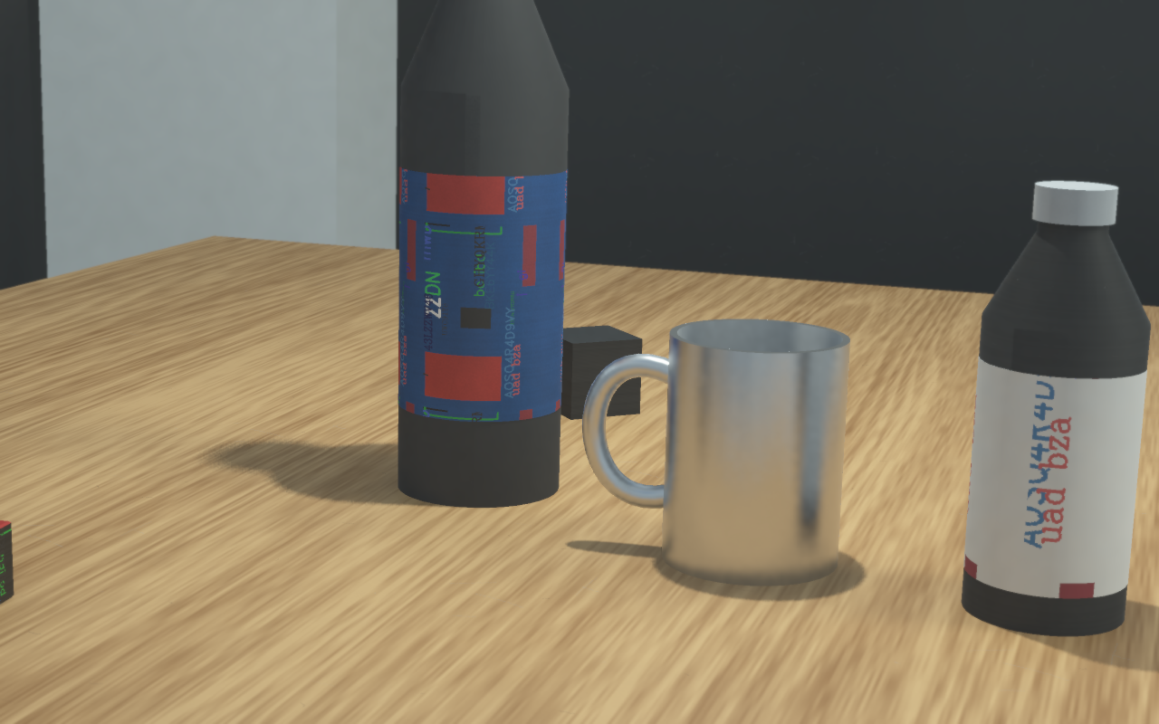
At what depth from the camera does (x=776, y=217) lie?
4.113 m

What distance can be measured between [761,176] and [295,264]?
8.722 ft

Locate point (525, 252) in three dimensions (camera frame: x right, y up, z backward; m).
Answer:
(-0.024, 0.049, -0.829)

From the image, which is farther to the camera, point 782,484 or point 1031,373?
point 782,484

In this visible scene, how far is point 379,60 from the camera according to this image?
3.316 meters

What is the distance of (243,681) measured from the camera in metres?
0.635

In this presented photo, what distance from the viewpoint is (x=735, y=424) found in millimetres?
738

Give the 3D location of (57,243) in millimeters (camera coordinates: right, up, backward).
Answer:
(-940, 213, -3377)

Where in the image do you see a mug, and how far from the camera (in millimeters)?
[740,448], 739 millimeters

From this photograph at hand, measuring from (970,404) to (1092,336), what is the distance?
1.331 ft

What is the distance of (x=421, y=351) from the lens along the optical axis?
2.763ft

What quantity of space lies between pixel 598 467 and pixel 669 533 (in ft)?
0.142

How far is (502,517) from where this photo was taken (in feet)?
2.736

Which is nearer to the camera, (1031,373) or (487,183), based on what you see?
(1031,373)

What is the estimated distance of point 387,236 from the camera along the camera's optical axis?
3415mm

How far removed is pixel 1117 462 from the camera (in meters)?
0.692

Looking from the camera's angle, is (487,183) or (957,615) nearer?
(957,615)

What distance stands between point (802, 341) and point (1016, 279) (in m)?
0.119
